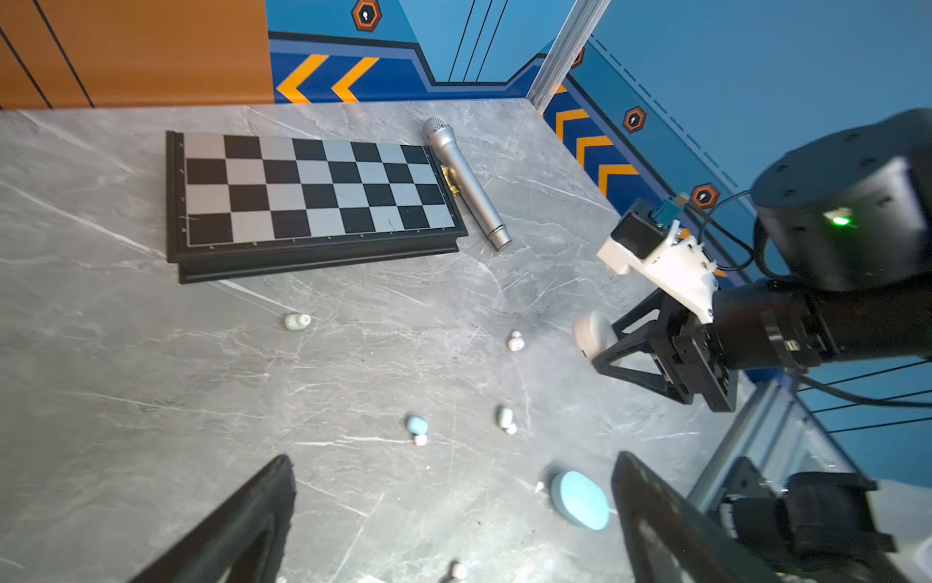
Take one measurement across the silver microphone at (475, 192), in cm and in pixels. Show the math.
True size ≈ 22.9 cm
Edge pixels: (429, 118), (507, 243)
Size in the image = √((507 − 429)² + (243 − 118)²) = 147 px
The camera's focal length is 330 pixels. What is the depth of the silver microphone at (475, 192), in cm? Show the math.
Distance = focal length × true size / size in the image = 330 × 22.9 / 147 = 51.4 cm
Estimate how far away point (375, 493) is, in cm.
29.8
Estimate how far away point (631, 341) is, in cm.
27.5
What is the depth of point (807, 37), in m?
0.465
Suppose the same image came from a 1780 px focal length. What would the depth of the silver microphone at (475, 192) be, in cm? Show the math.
Distance = focal length × true size / size in the image = 1780 × 22.9 / 147 = 277.3 cm
